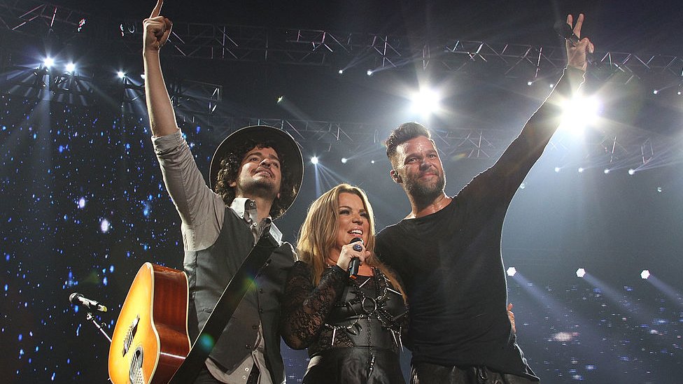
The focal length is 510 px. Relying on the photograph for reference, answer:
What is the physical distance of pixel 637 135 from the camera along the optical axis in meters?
9.02

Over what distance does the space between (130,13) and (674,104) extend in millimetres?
8044

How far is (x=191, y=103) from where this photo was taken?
8.60 m

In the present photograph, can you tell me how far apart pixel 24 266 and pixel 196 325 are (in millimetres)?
5231

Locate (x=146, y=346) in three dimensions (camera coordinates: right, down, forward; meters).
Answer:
(-0.69, 0.55, 1.82)

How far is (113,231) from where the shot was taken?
723 centimetres

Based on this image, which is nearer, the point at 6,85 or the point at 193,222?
the point at 193,222

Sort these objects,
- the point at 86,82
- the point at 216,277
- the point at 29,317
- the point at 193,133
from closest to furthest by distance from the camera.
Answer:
the point at 216,277 < the point at 29,317 < the point at 86,82 < the point at 193,133

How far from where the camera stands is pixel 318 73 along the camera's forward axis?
25.5 feet

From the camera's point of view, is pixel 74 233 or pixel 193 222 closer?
pixel 193 222

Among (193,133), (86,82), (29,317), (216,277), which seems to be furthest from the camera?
(193,133)

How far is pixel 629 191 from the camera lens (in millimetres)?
10562

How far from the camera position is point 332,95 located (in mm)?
8320

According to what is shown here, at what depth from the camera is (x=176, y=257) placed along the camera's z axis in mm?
8469

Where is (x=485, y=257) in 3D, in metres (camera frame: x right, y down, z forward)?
(0.65, 0.30, 2.33)

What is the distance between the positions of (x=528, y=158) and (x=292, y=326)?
1.36 meters

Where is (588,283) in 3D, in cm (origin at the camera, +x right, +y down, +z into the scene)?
(478, 177, 990)

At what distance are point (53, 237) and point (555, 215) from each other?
9.14 m

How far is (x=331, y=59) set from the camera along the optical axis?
24.0 feet

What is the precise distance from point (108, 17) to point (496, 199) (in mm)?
6009

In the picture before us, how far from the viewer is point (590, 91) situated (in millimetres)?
7613

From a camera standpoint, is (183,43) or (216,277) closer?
(216,277)

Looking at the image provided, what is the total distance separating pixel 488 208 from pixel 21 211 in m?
5.83
